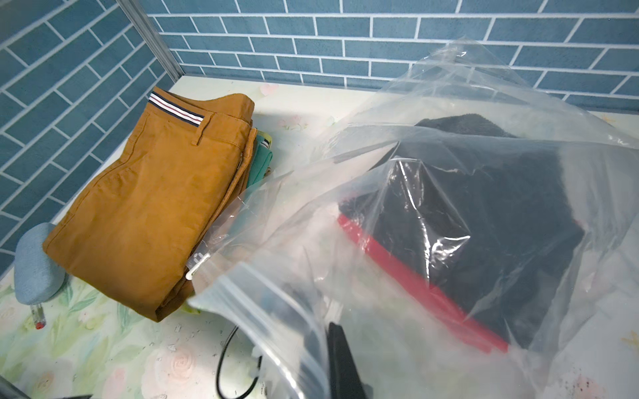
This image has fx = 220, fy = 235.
The range from the camera to the spot at pixel [118, 259] is 28.1 cm.
The spot at pixel [521, 90] lies at roughly 44.9 cm from the camera.
From the lens, the spot at pixel [169, 194] is about 30.5 cm away.
The depth at the spot at pixel [302, 374] is 6.7 cm.
Of the spot at pixel [103, 26] and the spot at pixel [559, 117], the camera is closer to the spot at pixel [559, 117].
The spot at pixel [116, 343] lies at roughly 34.7 cm from the camera.
